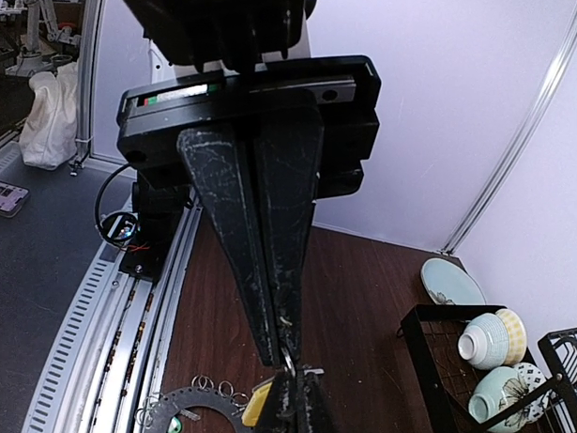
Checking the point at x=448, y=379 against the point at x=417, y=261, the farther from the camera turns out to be the point at x=417, y=261.
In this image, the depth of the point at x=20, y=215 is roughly 44.6 cm.
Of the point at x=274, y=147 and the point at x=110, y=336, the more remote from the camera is the point at x=110, y=336.
